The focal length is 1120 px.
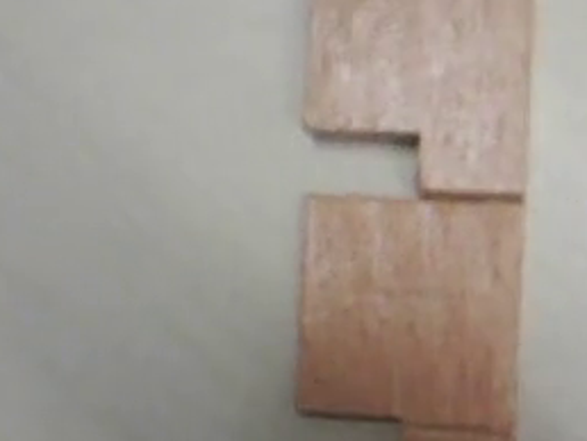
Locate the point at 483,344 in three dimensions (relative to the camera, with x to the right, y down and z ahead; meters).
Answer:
(0.021, 0.014, 0.122)

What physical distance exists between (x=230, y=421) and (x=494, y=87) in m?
0.048

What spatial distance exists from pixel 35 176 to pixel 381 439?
0.052 metres

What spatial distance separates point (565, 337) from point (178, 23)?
5.8 cm

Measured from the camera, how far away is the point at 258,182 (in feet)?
0.433

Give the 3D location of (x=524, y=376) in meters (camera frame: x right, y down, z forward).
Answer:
(0.026, 0.018, 0.124)

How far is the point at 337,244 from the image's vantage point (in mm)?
126

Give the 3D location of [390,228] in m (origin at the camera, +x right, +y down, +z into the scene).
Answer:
(0.011, 0.001, 0.125)

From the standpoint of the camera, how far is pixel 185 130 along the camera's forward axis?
134 mm

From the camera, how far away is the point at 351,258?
0.126m

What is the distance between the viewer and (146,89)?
135 mm

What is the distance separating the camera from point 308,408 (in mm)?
124

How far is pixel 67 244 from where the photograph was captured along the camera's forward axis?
0.442 feet

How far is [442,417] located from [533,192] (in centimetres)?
2.8

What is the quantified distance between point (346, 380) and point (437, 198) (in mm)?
23

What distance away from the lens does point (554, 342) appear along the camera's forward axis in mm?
124

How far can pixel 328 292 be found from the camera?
126mm
